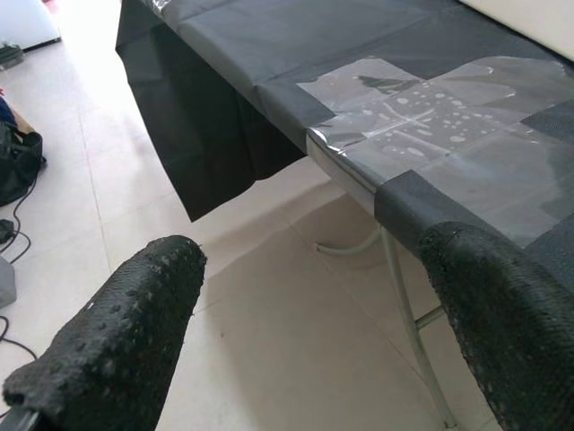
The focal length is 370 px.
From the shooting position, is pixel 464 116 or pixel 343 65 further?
pixel 343 65

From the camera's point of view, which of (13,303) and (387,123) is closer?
(387,123)

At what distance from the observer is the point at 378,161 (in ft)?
0.618

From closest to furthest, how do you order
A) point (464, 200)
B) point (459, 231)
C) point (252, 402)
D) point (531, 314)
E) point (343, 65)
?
point (531, 314)
point (459, 231)
point (464, 200)
point (343, 65)
point (252, 402)

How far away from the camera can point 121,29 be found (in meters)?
0.633

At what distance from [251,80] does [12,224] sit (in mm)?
1486

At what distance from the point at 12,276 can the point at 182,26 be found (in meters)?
1.177

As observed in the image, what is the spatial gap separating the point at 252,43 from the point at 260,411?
73.7cm

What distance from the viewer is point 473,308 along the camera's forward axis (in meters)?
0.078

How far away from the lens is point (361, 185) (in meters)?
0.194

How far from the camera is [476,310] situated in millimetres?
77

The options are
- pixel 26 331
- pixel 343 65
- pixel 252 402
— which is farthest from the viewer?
pixel 26 331

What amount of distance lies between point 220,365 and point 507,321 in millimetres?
875

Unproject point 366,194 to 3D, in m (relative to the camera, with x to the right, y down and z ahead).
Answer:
(0.041, -0.015, 0.195)

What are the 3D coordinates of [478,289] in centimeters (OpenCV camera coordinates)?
(4.0, 1.4, 7.6)

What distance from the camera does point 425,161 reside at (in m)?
0.178

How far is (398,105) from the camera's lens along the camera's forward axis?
0.654 feet

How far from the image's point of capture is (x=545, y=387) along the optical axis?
6.1 centimetres

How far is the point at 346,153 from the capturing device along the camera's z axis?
19.8cm

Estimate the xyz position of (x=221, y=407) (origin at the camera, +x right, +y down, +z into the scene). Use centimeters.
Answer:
(-15.2, 40.6, 79.1)

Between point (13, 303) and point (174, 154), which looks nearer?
point (174, 154)

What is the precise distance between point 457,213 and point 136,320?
5.49 inches

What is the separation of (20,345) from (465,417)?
112.8cm
